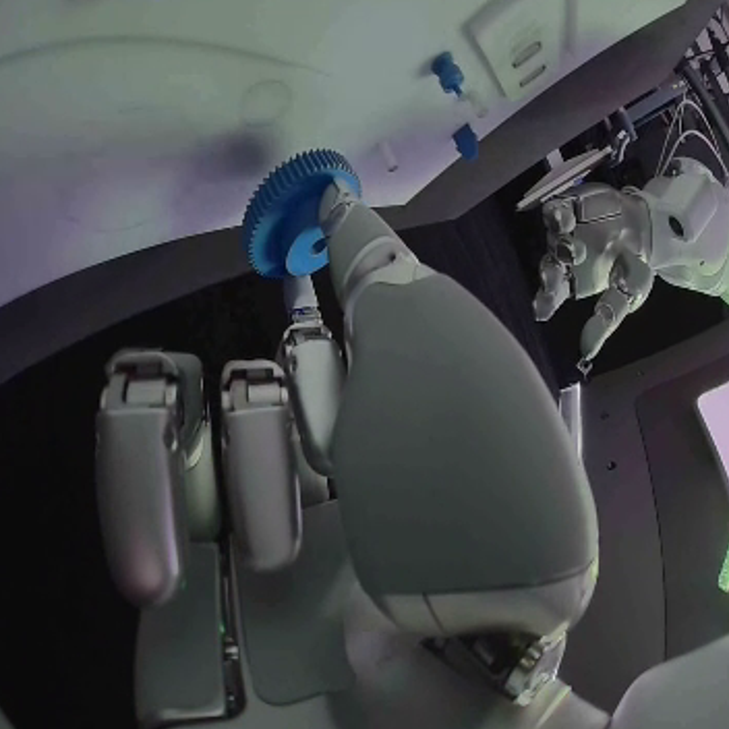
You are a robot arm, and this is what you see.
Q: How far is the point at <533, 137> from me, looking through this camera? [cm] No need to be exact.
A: About 31 centimetres.
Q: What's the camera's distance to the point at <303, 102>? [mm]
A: About 104 millimetres.
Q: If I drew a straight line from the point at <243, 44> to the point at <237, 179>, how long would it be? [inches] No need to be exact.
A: Roughly 3 inches.
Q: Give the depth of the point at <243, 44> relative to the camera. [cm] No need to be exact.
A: Maybe 6 centimetres.
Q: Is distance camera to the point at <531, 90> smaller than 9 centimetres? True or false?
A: False
